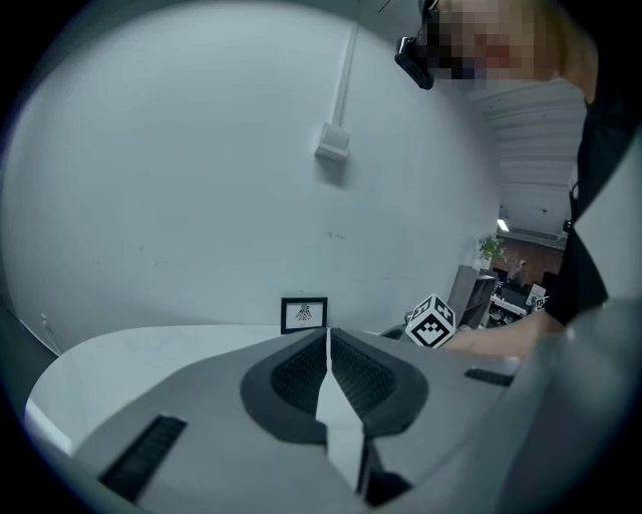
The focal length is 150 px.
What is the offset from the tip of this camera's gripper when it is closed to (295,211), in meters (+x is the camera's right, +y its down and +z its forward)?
(-0.084, -0.179, 0.299)

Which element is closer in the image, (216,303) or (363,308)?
(216,303)

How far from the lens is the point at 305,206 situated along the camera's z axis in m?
0.41

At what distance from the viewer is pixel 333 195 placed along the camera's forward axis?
1.420 feet

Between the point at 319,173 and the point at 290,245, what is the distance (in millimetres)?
225

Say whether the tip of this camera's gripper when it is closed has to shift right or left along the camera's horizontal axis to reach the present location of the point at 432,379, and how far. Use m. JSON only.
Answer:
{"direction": "right", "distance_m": 0.033}

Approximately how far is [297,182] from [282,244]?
0.18 m

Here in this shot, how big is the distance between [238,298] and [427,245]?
798 millimetres

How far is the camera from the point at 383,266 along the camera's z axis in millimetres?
560

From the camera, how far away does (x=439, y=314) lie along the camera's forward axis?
8.24 inches

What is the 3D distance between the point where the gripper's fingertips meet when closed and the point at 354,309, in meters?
0.49

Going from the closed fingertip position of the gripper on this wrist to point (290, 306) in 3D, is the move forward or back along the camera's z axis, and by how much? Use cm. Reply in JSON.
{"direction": "forward", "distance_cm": 33.9}

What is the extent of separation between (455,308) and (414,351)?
115.2cm

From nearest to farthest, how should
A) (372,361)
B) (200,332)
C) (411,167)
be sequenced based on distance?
(372,361)
(200,332)
(411,167)

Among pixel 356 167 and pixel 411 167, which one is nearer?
pixel 356 167

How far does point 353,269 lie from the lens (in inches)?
20.30

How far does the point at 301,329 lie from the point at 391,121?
814 mm

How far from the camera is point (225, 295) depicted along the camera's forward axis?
1.289ft

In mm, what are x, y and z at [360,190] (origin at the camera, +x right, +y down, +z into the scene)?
(121, -213, 457)

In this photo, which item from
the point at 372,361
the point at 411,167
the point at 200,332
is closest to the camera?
the point at 372,361

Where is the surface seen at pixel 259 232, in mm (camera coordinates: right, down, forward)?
(-172, -65, 390)

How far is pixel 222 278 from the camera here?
381 millimetres

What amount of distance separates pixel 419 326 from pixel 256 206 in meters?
0.45

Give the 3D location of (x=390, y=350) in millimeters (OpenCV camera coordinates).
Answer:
(36, 50, 69)

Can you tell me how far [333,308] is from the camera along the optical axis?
52.4 centimetres

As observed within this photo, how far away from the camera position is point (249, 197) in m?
0.36

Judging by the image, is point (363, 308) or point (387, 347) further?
point (363, 308)
